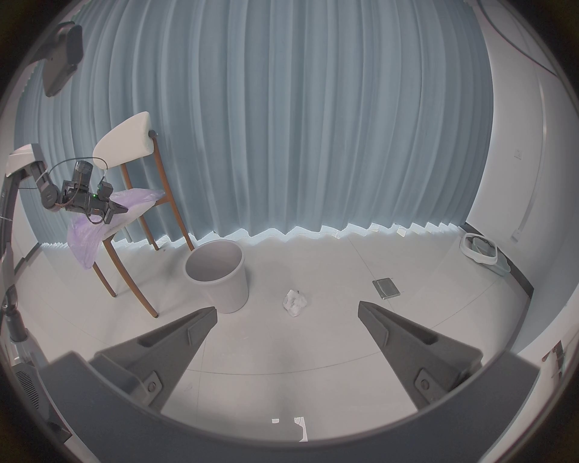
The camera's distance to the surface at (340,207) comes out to 94.5 centimeters.
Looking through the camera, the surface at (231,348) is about 44.3 centimeters away.
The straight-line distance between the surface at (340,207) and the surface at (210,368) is 100.2 centimeters.
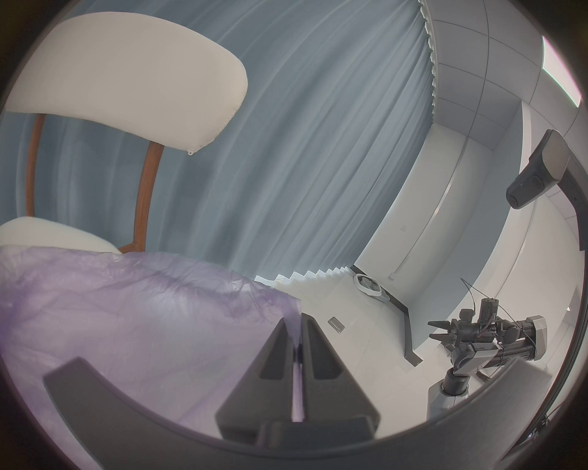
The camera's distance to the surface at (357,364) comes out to 71.5 centimeters.
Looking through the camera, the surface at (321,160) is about 66.0 centimeters away.
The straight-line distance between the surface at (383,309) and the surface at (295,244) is 141.7 centimeters.
